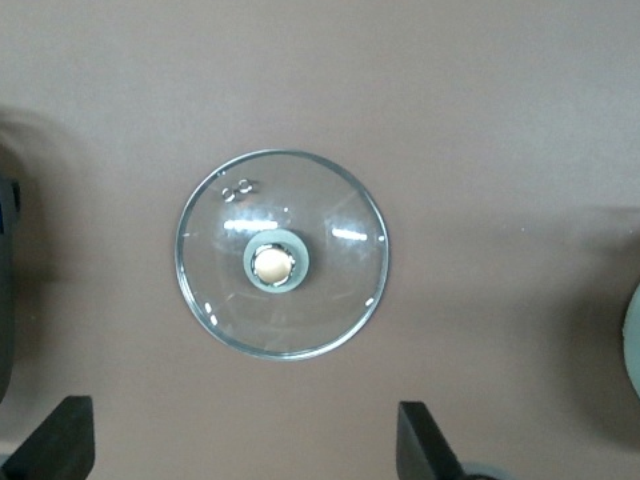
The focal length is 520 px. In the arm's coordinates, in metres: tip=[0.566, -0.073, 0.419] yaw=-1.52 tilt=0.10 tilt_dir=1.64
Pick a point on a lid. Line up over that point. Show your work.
Lid: pixel (282, 254)
Spot straight below the gripper: (305, 259)
Error right in the image ~ -0.024 m
Error up in the image ~ 0.008 m
Image right, in the arm's axes = (cos(yaw), sin(yaw)) = (cos(-1.52), sin(-1.52)) = (0.051, -0.999)
Image up, in the arm's axes = (-sin(yaw), cos(yaw)) = (0.999, 0.051)
Move = error right * image right + error up * image up = -0.024 * (0.051, -0.999) + 0.008 * (0.999, 0.051) = (0.007, 0.024) m
Goal = tip + move = (0.566, -0.073) + (0.007, 0.024) = (0.573, -0.049) m
Length of the move = sqrt(0.007**2 + 0.024**2) = 0.025 m
Lined up to begin with (within 0.02 m)? 0.025 >= 0.02, so no
